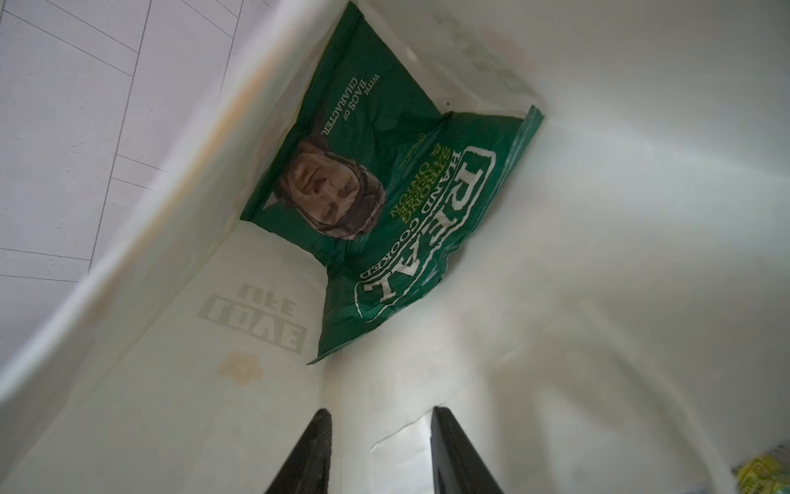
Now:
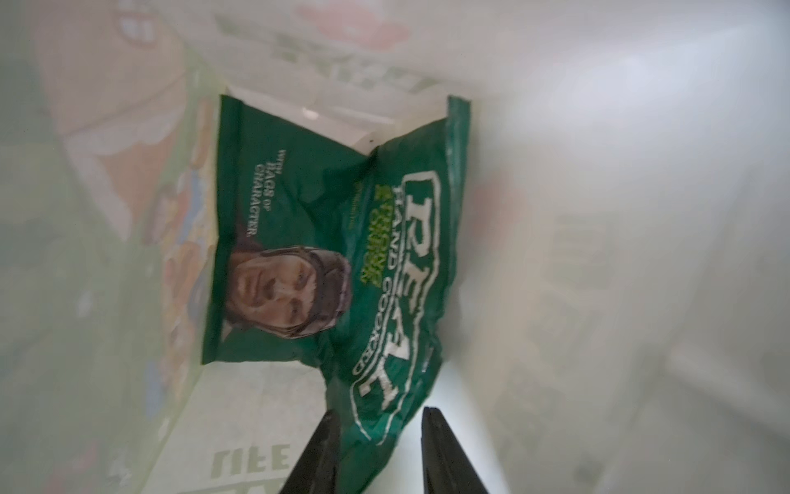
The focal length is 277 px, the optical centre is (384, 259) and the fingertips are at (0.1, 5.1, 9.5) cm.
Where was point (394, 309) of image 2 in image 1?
[414, 241]
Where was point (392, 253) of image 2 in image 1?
[429, 201]
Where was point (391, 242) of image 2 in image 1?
[432, 193]
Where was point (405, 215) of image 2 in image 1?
[454, 176]
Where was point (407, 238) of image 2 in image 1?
[448, 194]
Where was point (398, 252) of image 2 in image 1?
[434, 202]
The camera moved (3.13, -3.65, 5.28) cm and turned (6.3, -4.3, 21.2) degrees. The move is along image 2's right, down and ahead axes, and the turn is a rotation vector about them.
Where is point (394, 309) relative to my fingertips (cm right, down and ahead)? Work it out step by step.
In image 1: (414, 241)
Lens distortion: small, but non-square pixels can throw off triangulation
Depth by eye ≈ 15.2 cm
Right of the camera ≈ 0.6 cm
Down from the camera ≈ 2.5 cm
Offset = (right, down, depth) − fingertips = (0.6, 2.5, 15.2) − (0.1, 5.1, 9.5) = (0.5, -2.6, 5.7) cm
Between the fingers? no
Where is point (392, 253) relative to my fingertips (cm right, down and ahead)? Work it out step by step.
In image 1: (429, 201)
Lens distortion: small, but non-square pixels can throw off triangulation
Depth by eye ≈ 16.1 cm
Right of the camera = (x − centre x) × depth ÷ focal length = (392 − 384) × 16.1 ÷ 277 = 0.5 cm
Down from the camera = (y − centre y) × depth ÷ focal length = (253 − 259) × 16.1 ÷ 277 = -0.3 cm
Offset = (right, down, depth) − fingertips = (0.5, -0.3, 16.1) − (0.1, 5.1, 9.5) = (0.4, -5.4, 6.6) cm
Between the fingers? no
